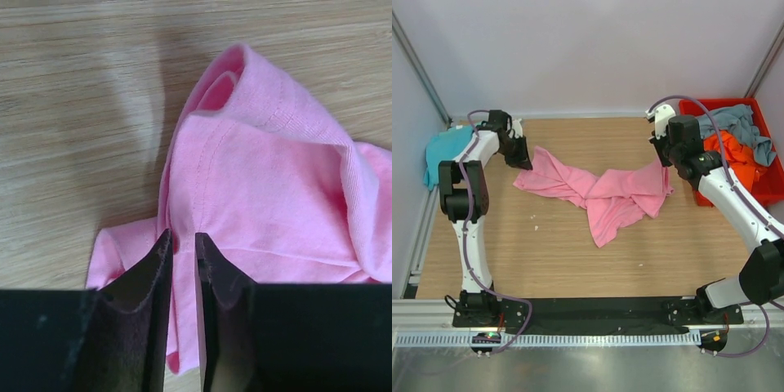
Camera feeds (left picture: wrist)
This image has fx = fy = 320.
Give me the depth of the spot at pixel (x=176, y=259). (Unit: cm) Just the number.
16.4
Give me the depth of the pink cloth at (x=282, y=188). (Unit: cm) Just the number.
17.6
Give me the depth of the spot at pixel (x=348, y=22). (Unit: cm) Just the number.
16.4
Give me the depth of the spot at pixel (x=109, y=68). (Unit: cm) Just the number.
12.9
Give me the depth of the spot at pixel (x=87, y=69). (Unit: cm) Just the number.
12.7
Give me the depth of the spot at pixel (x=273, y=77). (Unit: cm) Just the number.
11.4
